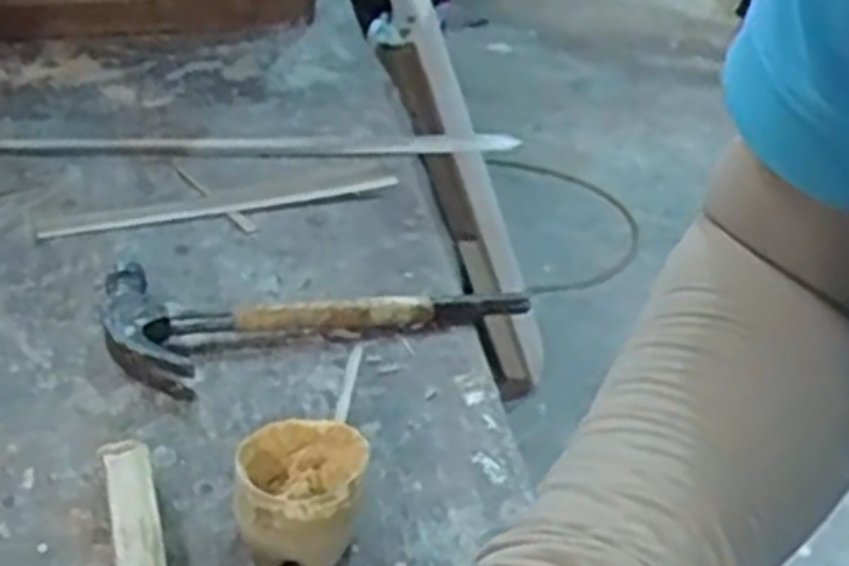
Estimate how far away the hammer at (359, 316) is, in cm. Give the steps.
Edge pixels: (104, 276), (527, 311)
Physical span across the line of sight ≈ 24.1 cm
Span in the image = √((527 − 104)² + (311 − 276)²) = 424 px
Focal length ≈ 1090 px
Depth = focal length × physical span / span in the image = 1090 × 24.1 / 424 = 62.0 cm
